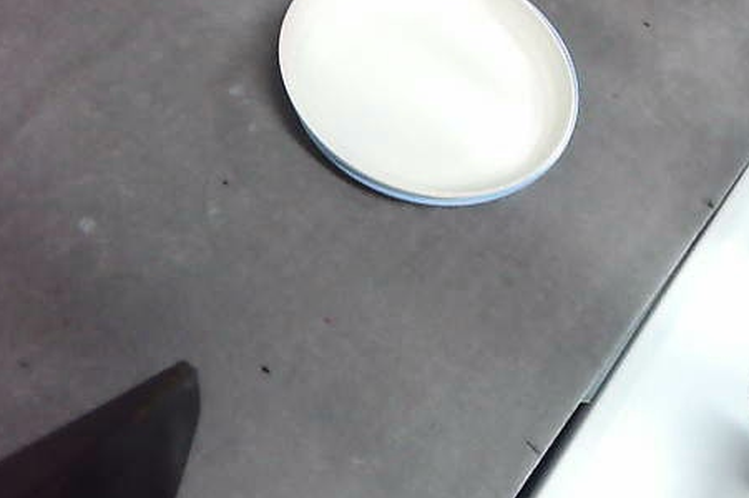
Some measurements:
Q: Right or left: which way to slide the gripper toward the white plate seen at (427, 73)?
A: Left.
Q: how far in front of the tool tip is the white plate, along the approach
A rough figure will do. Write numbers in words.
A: Four hundred thirty-one millimetres.
